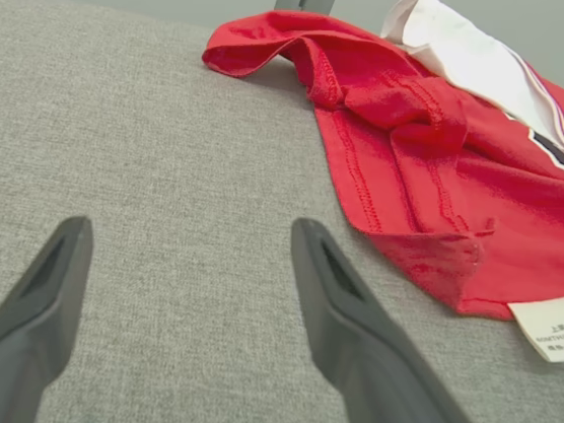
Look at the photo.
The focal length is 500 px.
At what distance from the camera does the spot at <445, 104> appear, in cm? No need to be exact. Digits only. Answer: 27
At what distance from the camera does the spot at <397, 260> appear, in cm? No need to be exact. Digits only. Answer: 22
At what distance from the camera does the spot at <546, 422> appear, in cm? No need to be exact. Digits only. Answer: 20
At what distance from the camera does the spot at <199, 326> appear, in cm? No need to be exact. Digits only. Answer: 17
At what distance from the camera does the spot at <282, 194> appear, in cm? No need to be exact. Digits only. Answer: 24
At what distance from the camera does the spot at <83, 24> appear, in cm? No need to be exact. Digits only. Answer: 32
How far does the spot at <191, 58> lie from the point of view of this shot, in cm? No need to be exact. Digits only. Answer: 32
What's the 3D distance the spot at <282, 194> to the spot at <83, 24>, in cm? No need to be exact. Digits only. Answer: 20
